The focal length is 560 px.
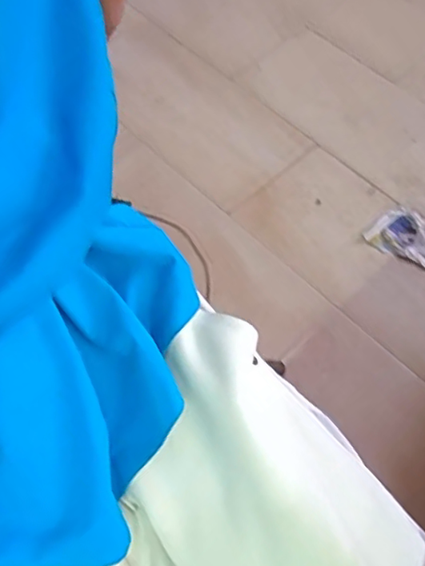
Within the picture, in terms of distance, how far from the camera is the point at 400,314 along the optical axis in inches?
43.98

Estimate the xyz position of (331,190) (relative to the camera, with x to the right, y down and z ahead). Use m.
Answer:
(0.269, -0.207, 1.262)

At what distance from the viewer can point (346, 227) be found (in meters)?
1.22

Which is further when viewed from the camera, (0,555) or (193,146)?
(193,146)

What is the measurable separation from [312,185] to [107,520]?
41.00 inches

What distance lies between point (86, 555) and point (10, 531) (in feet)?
0.15

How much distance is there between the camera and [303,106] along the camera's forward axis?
54.63 inches

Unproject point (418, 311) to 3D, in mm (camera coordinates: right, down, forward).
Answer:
(416, 57, 1123)

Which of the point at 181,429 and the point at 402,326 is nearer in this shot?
the point at 181,429

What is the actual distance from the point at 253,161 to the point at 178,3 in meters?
0.59

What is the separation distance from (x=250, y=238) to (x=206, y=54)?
587 mm

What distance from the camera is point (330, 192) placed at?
1.26m

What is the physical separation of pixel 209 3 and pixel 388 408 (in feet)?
3.88

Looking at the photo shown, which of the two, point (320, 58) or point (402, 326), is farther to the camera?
point (320, 58)

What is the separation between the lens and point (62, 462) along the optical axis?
329 millimetres

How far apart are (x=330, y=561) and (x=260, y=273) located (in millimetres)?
872

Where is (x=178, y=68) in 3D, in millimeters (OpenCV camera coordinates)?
(-86, -542, 1436)

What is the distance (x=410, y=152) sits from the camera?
131.6cm

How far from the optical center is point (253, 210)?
1.22 m

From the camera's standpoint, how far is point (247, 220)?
120.1 cm

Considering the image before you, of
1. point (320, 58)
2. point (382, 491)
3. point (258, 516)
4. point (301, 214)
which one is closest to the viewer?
point (258, 516)

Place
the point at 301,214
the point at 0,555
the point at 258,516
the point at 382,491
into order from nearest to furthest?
1. the point at 0,555
2. the point at 258,516
3. the point at 382,491
4. the point at 301,214

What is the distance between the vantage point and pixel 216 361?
0.37 meters
